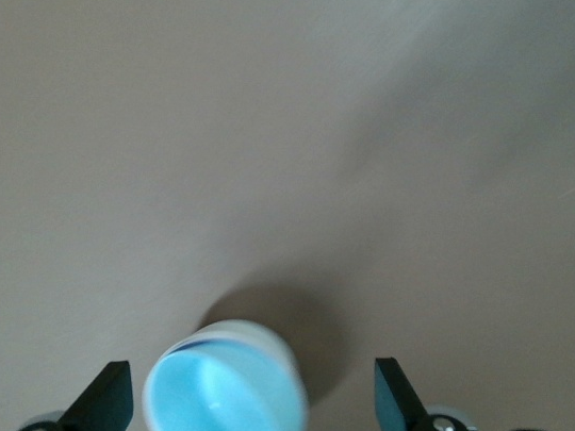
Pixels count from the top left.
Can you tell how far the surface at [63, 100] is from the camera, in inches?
12.2 inches
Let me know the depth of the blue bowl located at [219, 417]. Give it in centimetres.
30.7 centimetres
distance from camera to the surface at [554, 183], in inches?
11.1 inches
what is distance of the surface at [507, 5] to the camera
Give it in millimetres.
264 millimetres
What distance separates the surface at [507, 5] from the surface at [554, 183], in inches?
4.8 inches
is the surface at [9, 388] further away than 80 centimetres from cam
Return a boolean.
False
